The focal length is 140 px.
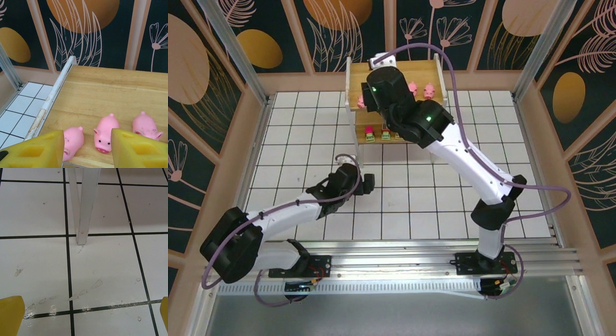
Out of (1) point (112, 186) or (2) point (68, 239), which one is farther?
(1) point (112, 186)

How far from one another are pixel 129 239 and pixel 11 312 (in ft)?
0.572

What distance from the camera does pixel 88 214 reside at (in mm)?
131

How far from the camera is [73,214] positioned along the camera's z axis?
21.0cm

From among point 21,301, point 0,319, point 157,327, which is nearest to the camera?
point 0,319

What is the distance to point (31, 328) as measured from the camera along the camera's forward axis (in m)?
0.152

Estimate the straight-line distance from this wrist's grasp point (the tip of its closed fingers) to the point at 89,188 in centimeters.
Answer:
8.3

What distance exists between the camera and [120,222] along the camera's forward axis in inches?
8.47

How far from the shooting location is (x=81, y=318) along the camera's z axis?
0.526ft

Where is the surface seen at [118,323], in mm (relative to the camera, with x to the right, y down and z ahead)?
(41, 86, 162)

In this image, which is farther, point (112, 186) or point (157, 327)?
point (112, 186)

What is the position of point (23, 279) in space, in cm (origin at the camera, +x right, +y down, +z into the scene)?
(-7.3, 3.3, 17.0)

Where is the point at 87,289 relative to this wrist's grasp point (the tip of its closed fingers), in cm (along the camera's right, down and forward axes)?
(-0.1, 1.2, 8.0)

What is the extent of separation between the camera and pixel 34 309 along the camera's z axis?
159 millimetres

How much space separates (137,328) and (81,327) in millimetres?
68

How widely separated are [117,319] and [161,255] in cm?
11.4

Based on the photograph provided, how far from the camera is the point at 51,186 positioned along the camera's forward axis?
0.226m

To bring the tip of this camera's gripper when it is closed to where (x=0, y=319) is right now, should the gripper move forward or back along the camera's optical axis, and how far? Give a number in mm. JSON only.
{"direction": "back", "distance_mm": 21}

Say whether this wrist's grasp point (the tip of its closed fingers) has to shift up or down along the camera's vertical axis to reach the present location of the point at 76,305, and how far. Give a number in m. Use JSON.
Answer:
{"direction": "down", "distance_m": 0.029}

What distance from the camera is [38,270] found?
0.578 feet

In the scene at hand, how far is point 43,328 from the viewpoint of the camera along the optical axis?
0.502 feet

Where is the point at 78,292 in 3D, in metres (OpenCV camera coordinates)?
(-0.006, 0.050, 0.171)

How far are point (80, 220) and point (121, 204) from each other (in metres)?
0.121

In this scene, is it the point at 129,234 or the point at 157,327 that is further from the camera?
the point at 129,234

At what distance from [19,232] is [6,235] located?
1.7 cm

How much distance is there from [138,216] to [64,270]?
0.486 ft

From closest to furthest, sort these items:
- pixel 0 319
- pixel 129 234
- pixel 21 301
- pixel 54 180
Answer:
pixel 0 319
pixel 21 301
pixel 129 234
pixel 54 180
